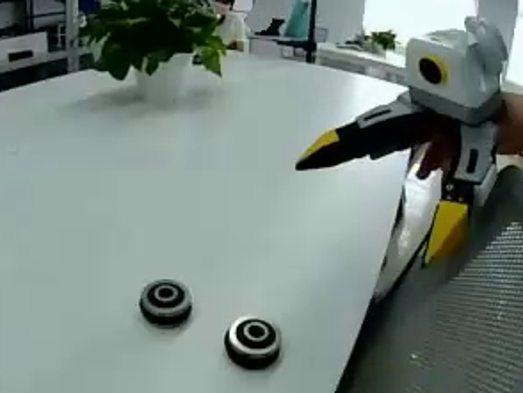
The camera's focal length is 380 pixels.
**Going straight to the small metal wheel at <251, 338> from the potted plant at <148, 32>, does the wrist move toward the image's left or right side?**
Right.

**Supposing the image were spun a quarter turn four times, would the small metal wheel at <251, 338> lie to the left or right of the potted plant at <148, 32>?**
Right.

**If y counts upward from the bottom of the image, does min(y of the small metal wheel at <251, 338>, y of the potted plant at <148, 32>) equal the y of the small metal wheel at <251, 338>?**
Yes.

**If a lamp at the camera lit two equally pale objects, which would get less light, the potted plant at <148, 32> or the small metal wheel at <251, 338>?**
The potted plant.

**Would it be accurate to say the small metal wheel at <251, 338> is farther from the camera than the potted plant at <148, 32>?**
No.

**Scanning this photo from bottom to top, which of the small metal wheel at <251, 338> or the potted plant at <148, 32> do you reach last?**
The potted plant.

